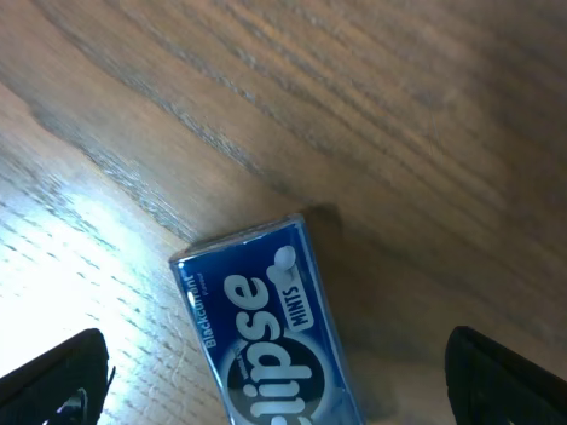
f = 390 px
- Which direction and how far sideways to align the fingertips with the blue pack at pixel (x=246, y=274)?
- 0.7 cm left
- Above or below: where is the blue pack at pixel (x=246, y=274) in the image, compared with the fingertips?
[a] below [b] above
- [b]
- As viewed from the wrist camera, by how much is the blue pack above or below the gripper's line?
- 1.3 cm up
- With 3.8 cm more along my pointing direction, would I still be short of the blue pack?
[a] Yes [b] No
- [b]
